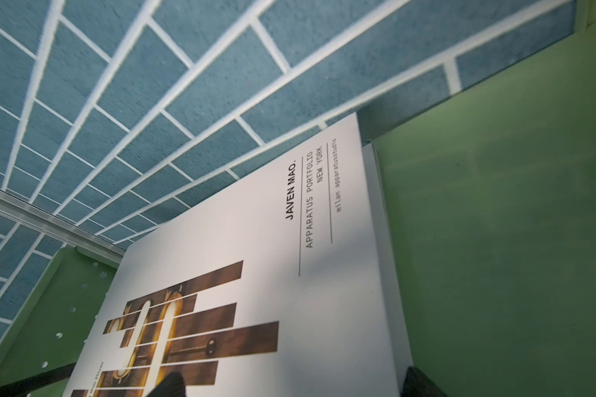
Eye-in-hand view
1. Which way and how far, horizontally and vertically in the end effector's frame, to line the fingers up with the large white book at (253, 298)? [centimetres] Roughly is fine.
Shift 2 centimetres to the left and 2 centimetres down.
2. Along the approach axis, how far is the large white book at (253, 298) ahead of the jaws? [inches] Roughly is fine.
Close to 3 inches.
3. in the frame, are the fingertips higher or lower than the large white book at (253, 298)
In the frame, the fingertips appear lower than the large white book at (253, 298).
